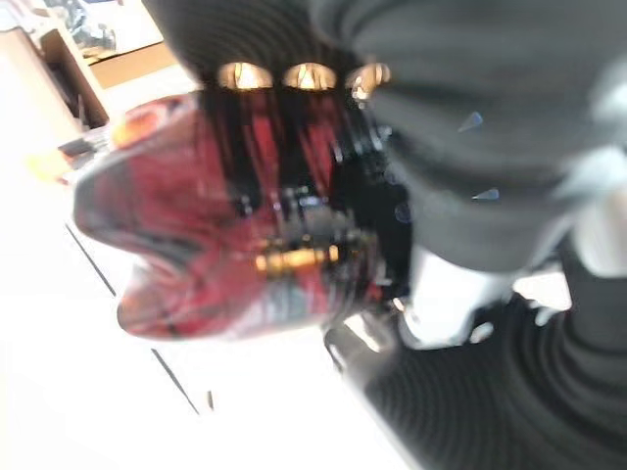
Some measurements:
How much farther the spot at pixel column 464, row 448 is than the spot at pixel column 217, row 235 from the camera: 22 millimetres.
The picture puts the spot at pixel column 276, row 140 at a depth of 79 millimetres.
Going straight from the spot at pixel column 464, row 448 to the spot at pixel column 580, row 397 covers 38 millimetres.
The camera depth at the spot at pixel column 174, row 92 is 68 millimetres.
